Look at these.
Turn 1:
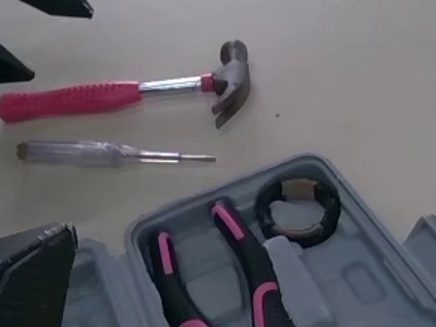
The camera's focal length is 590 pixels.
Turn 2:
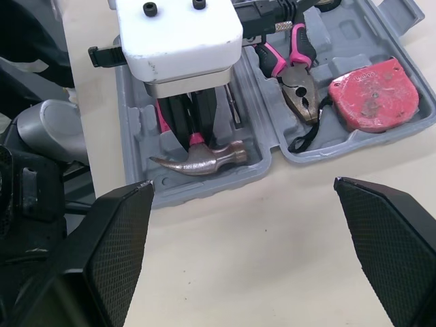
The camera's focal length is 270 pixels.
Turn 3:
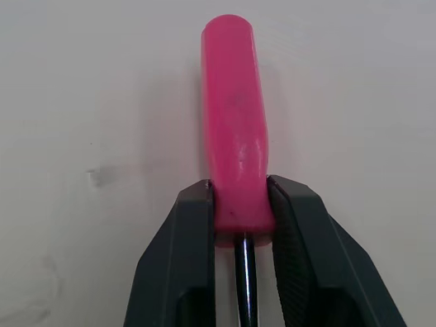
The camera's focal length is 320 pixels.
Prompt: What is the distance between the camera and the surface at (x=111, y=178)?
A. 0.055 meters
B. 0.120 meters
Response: B

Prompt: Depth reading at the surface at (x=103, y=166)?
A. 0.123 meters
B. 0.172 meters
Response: A

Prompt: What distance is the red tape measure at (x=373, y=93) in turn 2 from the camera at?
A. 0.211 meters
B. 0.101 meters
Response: A

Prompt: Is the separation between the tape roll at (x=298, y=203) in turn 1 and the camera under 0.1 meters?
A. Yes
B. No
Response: B

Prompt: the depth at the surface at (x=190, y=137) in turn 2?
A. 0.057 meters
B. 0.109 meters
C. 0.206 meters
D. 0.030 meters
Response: C

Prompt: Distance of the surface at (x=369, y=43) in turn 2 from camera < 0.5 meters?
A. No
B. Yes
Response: B

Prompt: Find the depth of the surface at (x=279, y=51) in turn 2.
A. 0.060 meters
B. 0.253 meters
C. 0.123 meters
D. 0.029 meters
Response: B

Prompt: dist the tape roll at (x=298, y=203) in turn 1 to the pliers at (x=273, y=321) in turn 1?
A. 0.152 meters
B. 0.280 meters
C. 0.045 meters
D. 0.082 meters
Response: D

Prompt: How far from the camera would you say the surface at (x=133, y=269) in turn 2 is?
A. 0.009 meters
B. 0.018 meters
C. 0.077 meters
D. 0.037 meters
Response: C

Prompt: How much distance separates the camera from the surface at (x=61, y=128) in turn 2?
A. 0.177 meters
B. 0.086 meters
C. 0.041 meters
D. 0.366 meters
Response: D

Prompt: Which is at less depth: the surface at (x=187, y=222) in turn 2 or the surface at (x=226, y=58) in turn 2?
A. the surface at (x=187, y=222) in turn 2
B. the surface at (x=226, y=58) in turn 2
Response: B

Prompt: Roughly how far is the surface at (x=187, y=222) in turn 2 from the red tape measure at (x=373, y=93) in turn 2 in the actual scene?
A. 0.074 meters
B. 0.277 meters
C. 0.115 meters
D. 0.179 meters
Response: D

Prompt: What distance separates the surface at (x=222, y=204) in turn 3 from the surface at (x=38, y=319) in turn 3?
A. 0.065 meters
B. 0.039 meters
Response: A

